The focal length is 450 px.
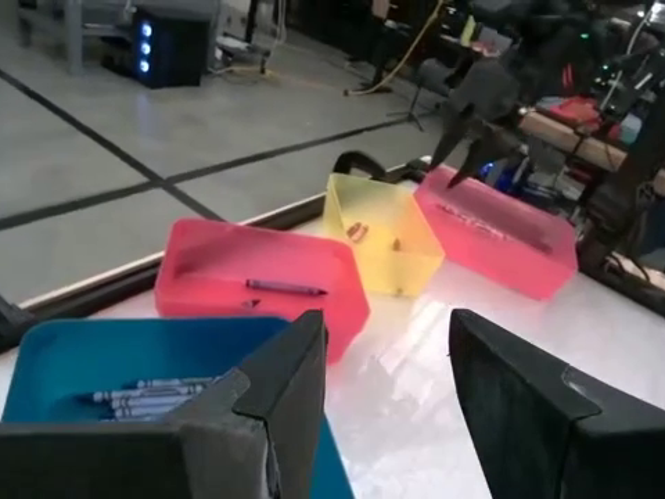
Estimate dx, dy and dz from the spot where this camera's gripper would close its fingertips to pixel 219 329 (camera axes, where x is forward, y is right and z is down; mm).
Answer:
(252, -104, 44)

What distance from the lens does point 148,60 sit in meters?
2.687

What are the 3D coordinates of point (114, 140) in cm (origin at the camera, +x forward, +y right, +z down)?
(219.4, -105.4, -52.5)

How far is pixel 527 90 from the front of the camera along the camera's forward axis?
46.5cm

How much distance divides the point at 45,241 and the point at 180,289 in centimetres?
135.9

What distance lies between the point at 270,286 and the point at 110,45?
3.085m

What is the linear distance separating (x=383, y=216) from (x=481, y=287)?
6.90 inches

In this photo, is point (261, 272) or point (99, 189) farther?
point (99, 189)

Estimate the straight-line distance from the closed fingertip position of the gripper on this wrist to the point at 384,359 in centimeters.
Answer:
37.1

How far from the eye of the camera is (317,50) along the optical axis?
164.12 inches

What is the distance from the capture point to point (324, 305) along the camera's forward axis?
1.640 ft

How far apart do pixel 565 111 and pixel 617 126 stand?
0.750 feet

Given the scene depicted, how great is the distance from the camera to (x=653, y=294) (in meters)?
0.715

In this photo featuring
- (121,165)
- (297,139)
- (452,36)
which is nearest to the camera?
(121,165)

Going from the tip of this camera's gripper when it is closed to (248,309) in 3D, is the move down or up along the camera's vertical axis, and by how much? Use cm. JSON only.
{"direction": "down", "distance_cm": 3.0}

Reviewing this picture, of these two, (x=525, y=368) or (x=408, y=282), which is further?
(x=408, y=282)

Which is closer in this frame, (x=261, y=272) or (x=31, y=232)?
(x=261, y=272)

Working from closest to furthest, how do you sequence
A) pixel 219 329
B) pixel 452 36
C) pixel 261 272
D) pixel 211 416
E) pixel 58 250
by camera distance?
pixel 211 416, pixel 219 329, pixel 261 272, pixel 58 250, pixel 452 36

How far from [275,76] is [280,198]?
6.723ft

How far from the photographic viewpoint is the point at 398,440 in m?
0.390

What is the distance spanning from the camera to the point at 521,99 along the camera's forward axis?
0.471 meters

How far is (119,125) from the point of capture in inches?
91.78

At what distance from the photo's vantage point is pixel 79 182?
1.872 meters

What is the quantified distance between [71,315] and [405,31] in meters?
3.614

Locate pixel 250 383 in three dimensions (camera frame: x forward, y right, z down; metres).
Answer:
(0.069, -0.013, 0.021)

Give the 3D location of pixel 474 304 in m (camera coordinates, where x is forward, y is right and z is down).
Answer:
(0.594, 0.190, 0.073)

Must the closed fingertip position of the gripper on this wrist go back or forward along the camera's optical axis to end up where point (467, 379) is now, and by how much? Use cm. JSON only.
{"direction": "back", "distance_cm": 1.8}
